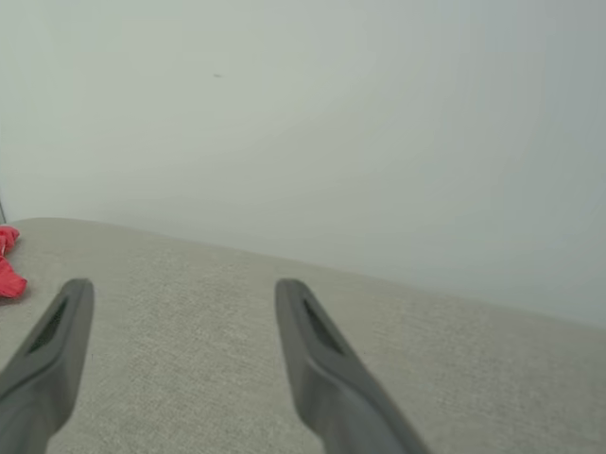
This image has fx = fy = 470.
The distance between the lens and pixel column 414, row 235 is 0.577 m.
Along the camera's viewing axis, pixel column 573, row 411 is 0.284 m out.
The real-world distance between pixel column 417, row 252 and pixel column 91, row 102 is approximately 0.535 m.
Pixel column 414, row 235 and pixel column 398, row 448 sit about 0.521 m from each other.
